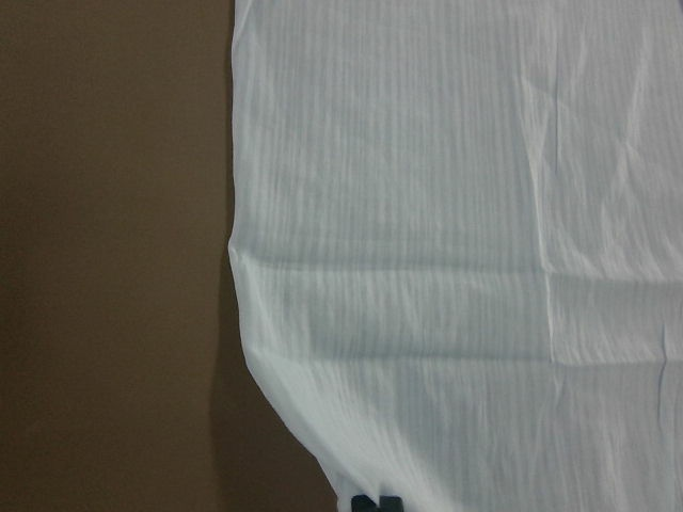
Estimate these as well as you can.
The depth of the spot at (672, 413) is 9.2 in.
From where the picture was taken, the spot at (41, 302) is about 8.0 in away.
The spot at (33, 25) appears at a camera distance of 9.1 in.
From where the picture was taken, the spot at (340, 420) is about 8.1 in away.
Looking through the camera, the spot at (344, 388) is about 8.4 in away.
